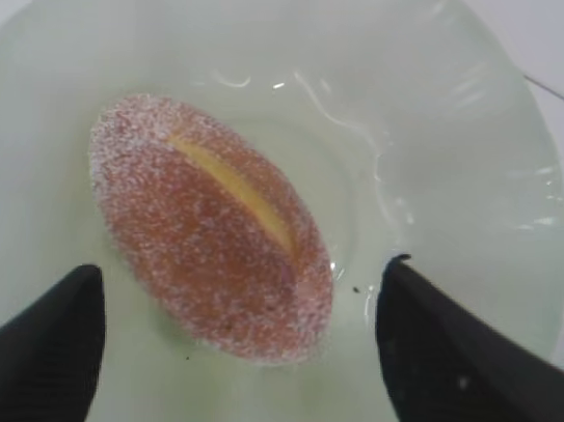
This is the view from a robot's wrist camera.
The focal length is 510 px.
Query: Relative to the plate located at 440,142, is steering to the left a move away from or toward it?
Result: away from
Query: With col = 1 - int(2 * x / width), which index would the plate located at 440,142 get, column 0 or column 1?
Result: column 0
